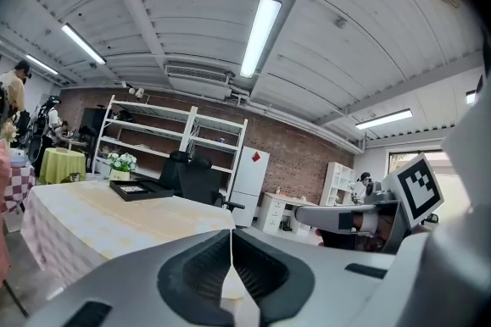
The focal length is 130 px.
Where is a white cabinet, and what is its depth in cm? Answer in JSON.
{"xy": [249, 180], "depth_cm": 229.1}
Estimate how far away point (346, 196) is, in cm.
302.5
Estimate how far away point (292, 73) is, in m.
1.752
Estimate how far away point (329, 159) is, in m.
3.076
